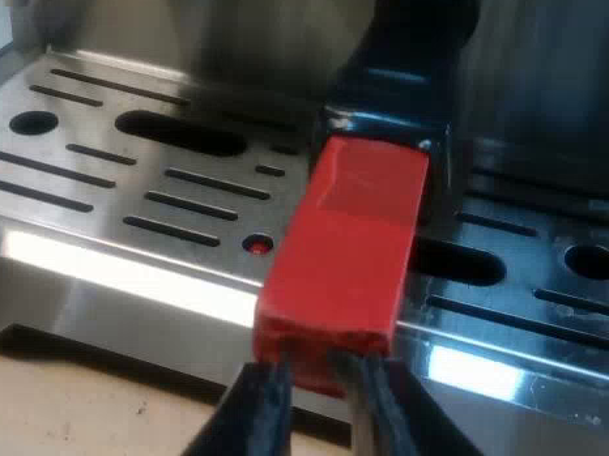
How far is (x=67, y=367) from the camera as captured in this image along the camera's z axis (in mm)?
301

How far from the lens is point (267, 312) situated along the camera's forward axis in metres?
0.120

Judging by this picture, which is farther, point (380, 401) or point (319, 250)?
point (319, 250)

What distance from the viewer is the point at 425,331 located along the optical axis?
245 millimetres

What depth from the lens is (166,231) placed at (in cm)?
28.2

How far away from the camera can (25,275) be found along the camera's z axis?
27.1 cm

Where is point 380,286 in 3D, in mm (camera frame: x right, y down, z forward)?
(12, 9, 123)

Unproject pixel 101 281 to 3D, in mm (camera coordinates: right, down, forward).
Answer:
(-67, 18, 264)

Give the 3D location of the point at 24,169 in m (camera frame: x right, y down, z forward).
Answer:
(-0.104, -0.022, 0.302)

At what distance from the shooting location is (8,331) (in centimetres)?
28.8

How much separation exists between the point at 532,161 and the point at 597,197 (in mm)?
31

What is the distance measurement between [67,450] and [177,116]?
5.52 inches

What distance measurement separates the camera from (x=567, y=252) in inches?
10.97

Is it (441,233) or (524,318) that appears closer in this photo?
(524,318)

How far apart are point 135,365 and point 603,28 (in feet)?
0.697

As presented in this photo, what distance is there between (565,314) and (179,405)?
0.454 feet

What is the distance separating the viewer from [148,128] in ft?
1.092

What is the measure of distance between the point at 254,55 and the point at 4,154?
0.109m

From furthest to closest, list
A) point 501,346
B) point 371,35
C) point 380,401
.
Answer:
point 501,346, point 371,35, point 380,401

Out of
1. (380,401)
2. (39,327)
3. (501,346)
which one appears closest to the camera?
(380,401)

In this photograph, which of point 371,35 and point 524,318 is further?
point 524,318

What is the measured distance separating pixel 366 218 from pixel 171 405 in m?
0.180

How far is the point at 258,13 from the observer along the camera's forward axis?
332 mm
